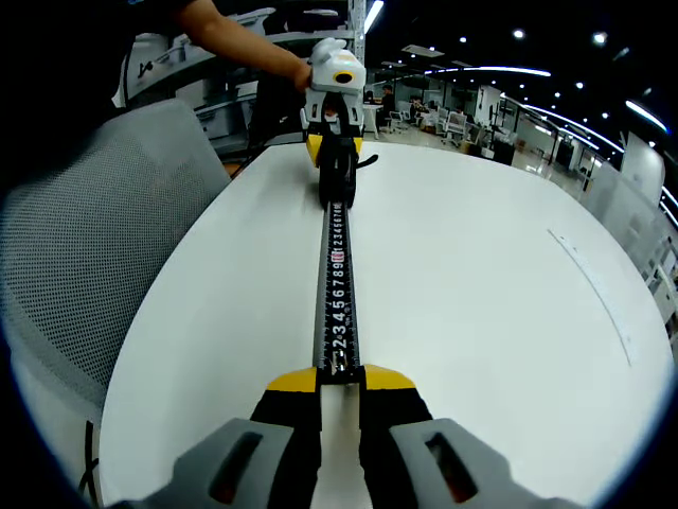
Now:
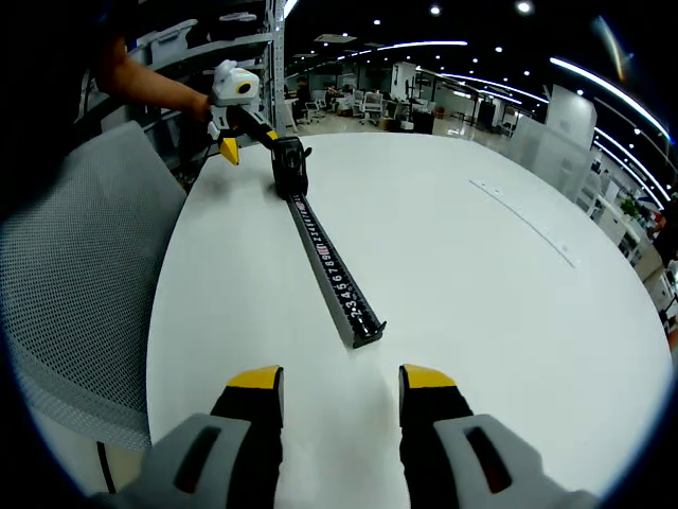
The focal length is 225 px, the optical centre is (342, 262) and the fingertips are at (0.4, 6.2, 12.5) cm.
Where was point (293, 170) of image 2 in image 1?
[338, 172]
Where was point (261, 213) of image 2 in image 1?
[294, 217]
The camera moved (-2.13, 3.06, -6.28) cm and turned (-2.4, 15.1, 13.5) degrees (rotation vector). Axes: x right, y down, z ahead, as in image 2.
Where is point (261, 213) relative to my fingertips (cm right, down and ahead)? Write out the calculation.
In image 1: (294, 217)
Lens distortion: too large to triangulate
Depth ≈ 29.3 cm
Right of the camera ≈ -11.4 cm
Down from the camera ≈ -6.8 cm
Offset = (right, down, depth) - fingertips = (-11.4, -6.8, 29.3) - (0.4, 6.2, 12.5) = (-11.8, -13.0, 16.8) cm
Between the fingers? no
